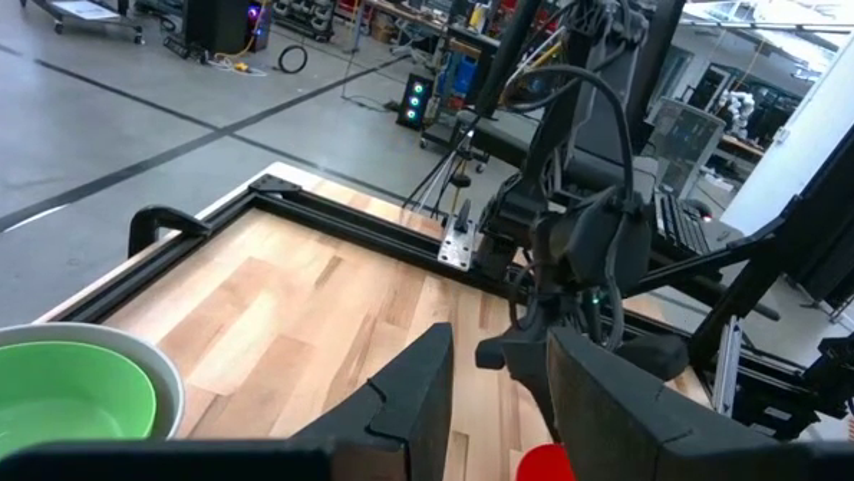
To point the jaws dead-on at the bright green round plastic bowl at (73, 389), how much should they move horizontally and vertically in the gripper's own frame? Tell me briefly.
Translate 11.1 inches left and 5.5 inches down.
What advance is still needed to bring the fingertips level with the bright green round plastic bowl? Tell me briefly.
The bright green round plastic bowl is 6.9 inches ahead.
